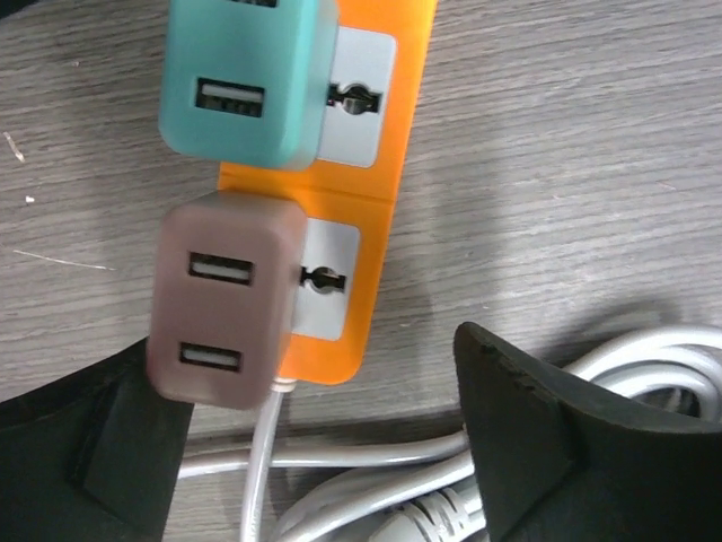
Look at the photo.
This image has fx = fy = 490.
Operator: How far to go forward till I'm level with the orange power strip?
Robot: I'd say 1.8 centimetres.
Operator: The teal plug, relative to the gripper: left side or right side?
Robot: That's left.
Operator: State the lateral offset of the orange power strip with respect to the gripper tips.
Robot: Probably 0.6 centimetres to the right.
